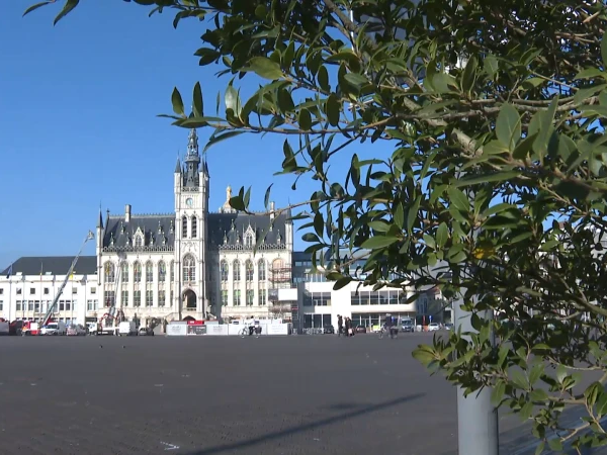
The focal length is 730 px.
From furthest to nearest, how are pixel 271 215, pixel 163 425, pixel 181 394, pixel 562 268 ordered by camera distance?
pixel 181 394 > pixel 163 425 > pixel 562 268 > pixel 271 215

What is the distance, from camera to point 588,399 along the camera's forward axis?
7.67 feet

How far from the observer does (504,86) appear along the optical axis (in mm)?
2543

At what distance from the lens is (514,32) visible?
276cm

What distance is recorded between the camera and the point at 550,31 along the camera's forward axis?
267cm

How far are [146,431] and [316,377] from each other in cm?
915

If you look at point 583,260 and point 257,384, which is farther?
point 257,384

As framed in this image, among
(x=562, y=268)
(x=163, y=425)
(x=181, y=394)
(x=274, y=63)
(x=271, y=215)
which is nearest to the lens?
(x=274, y=63)

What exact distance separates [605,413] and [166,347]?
4129cm

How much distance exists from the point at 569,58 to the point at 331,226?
3.93ft

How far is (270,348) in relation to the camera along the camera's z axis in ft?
127

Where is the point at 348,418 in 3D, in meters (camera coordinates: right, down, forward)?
(0.67, 2.85, 10.95)

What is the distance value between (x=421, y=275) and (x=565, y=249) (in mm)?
889

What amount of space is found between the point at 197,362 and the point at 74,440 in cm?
1662

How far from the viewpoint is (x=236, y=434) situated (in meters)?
9.50

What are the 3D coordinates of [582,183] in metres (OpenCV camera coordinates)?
(0.54, -0.09, 1.42)

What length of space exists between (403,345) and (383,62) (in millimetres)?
40409

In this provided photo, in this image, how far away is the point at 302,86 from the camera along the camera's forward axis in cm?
199

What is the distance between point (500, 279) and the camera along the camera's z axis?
8.05 feet

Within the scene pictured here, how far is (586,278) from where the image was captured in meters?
2.96

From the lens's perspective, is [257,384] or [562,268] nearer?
[562,268]

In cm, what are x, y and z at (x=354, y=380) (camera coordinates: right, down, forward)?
(122, 366, 1748)

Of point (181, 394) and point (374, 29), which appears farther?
point (181, 394)
